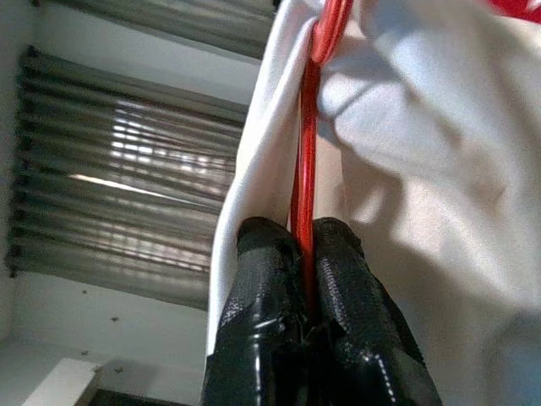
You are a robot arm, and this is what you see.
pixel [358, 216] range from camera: 11.0 cm
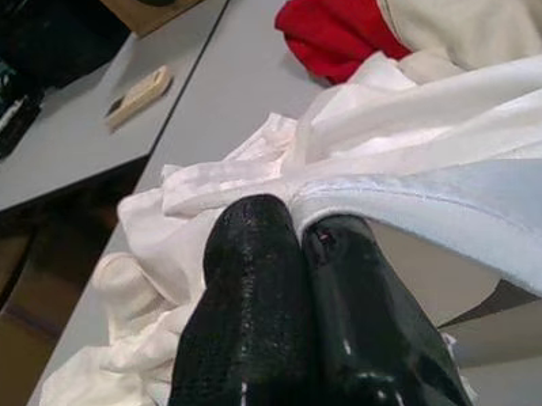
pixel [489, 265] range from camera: 8.2 cm
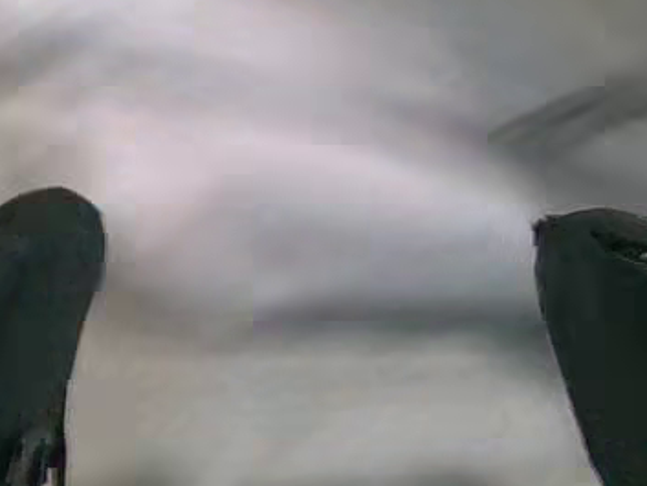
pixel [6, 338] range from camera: 6.8 cm
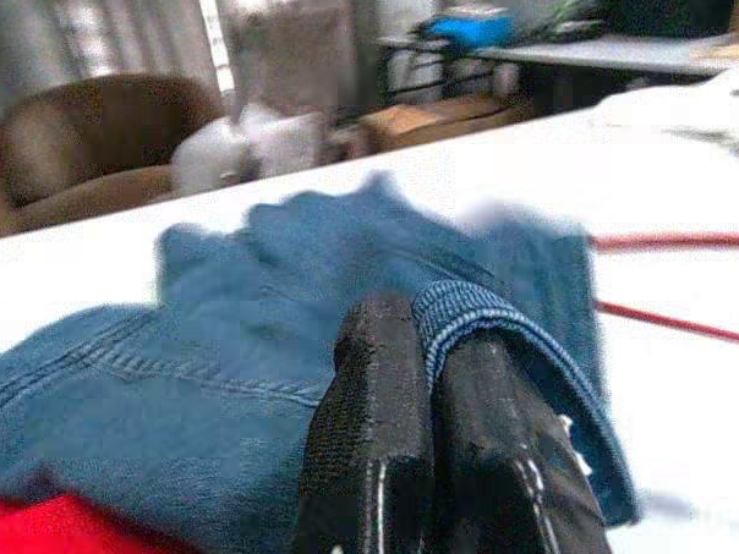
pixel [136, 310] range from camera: 25.2 cm
